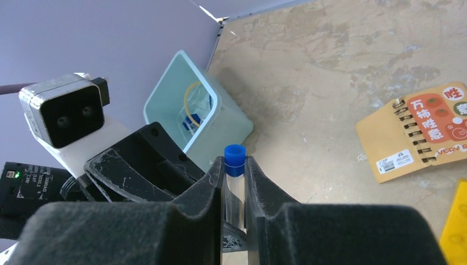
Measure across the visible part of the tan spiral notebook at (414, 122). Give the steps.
Physical size ≈ 10.1 cm
Opposite edges: (407, 95), (427, 166)
Size in pixels = sqrt((427 - 407)^2 + (166 - 95)^2) = 74 px
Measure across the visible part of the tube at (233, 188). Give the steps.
Physical size ≈ 5.3 cm
Opposite edges: (233, 225), (235, 144)
Size in pixels = sqrt((235 - 233)^2 + (225 - 144)^2) = 81 px
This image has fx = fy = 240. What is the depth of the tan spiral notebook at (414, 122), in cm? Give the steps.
Distance from the camera = focal length * physical size / size in pixels = 240 * 10.1 / 74 = 32.8 cm
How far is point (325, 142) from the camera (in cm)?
43.6
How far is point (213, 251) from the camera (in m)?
0.073
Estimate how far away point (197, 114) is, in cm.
73.7
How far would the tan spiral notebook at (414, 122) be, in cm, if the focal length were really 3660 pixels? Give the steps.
Distance from the camera = focal length * physical size / size in pixels = 3660 * 10.1 / 74 = 499.5 cm
